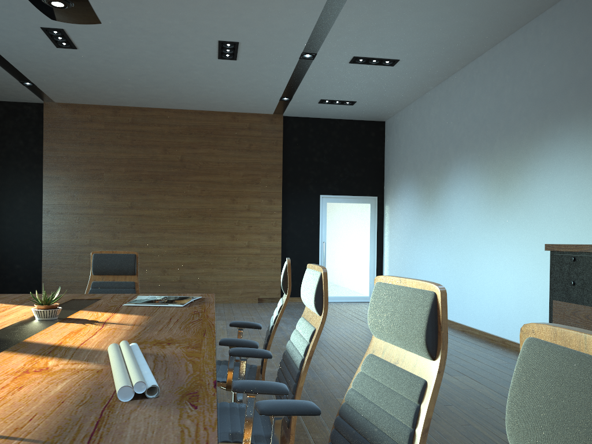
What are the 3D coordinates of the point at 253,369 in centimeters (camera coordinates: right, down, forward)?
(-27, 79, 329)

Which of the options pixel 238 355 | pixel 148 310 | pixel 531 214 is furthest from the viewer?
pixel 531 214

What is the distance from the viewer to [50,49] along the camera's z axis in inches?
266

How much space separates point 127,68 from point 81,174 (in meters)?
2.82

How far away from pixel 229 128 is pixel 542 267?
6.45 metres

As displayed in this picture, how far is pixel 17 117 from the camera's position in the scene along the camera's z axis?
941 cm

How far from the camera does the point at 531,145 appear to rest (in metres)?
5.67

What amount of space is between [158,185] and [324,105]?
11.3 ft

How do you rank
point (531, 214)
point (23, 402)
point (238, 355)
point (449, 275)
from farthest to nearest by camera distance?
point (449, 275) > point (531, 214) > point (238, 355) > point (23, 402)

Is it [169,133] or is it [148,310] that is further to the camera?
[169,133]

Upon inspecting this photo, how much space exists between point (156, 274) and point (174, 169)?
2043 millimetres

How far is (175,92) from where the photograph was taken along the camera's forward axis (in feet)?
28.4

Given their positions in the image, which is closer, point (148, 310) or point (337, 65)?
point (148, 310)

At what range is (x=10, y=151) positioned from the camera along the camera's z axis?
9.39 m

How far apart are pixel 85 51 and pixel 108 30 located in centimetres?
89

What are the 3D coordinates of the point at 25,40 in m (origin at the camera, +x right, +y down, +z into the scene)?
(-3.41, -2.59, 6.46)

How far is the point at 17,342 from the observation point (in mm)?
2114

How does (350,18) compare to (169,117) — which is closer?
(350,18)

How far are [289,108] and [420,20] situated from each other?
4.19m

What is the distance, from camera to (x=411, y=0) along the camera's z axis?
5262 mm

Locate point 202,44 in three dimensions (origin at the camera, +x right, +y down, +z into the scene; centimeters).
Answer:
(-120, -256, 653)

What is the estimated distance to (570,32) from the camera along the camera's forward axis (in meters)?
5.07

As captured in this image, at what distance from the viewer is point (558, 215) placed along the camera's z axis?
521cm
